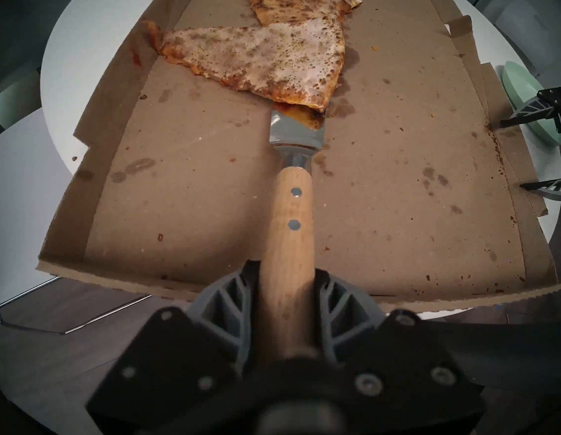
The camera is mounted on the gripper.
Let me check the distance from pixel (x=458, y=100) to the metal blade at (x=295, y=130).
24.5 centimeters
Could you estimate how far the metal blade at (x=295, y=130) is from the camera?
19.4 centimeters
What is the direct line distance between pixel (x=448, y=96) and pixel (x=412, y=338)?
32.9 centimeters
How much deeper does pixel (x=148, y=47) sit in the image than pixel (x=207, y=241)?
2.8 centimeters
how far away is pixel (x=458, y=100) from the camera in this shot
27.0 centimeters
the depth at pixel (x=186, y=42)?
21.6 centimeters
